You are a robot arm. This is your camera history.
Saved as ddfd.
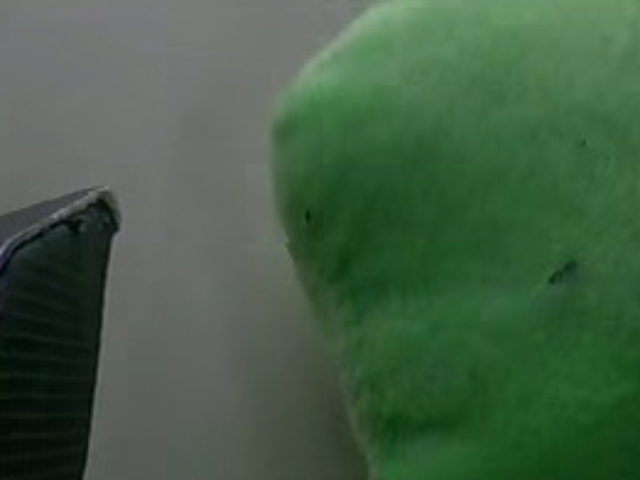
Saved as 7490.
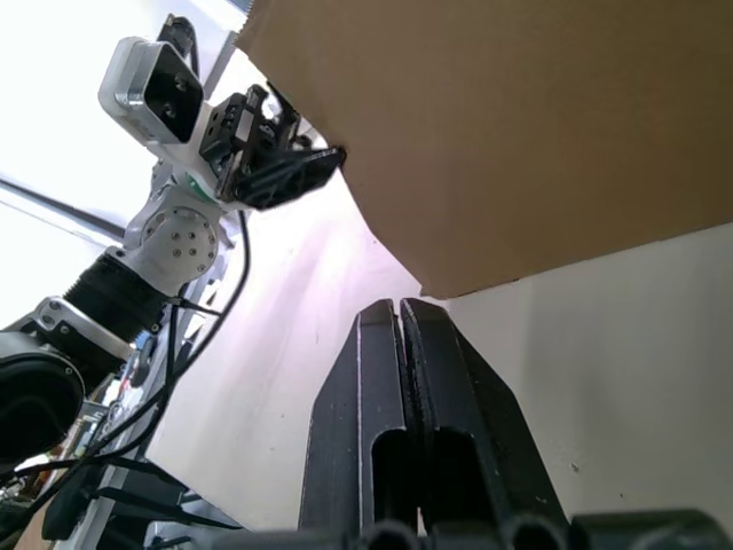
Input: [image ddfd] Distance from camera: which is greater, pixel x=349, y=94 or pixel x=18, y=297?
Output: Looks like pixel x=349, y=94.
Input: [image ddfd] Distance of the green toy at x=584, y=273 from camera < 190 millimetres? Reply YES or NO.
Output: YES
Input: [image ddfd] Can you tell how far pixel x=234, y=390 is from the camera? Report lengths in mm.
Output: Close to 119 millimetres.
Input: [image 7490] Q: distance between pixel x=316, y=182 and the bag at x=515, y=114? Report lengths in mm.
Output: My estimate is 120 millimetres.
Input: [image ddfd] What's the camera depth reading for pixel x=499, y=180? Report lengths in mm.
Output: Looks like 100 millimetres.
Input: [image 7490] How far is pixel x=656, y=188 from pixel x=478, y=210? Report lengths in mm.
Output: Somewhere around 61 millimetres.
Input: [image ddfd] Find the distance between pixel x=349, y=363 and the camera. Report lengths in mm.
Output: That's 103 millimetres.
